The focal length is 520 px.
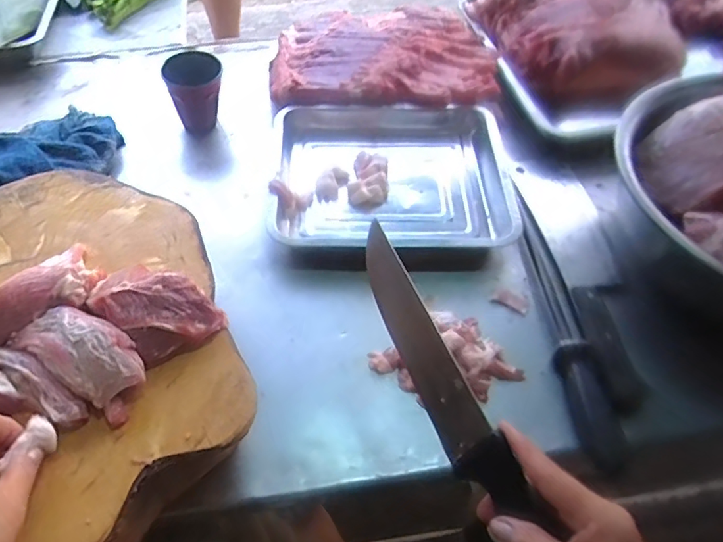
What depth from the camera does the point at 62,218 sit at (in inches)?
20.72

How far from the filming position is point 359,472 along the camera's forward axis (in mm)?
502

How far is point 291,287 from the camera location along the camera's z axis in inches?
24.28

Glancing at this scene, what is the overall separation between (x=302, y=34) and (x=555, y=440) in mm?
689

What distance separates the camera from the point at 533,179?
775 mm

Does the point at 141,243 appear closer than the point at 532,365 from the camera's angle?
Yes

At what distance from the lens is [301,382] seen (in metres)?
0.55

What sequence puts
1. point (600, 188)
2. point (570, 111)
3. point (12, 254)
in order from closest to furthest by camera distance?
1. point (12, 254)
2. point (600, 188)
3. point (570, 111)

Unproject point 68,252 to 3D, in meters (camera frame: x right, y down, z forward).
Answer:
(-0.291, -0.018, 0.491)

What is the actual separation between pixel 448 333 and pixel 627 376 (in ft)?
0.62

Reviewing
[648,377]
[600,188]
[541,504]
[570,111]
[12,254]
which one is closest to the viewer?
[541,504]

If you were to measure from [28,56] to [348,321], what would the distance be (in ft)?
2.35

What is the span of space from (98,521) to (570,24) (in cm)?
91.8

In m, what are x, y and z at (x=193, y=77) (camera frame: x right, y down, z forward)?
(-0.231, -0.264, 0.700)

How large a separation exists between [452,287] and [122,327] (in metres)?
0.38

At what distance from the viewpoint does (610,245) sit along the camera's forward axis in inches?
26.85

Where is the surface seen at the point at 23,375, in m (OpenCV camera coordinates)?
(-0.271, 0.085, 0.394)

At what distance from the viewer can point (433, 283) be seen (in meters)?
0.64

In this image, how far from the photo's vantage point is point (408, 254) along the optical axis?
2.099 ft

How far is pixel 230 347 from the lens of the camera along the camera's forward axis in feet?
1.50

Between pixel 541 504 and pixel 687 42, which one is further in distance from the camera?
pixel 687 42

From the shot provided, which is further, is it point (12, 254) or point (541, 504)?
point (12, 254)

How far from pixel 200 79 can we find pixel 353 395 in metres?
0.47
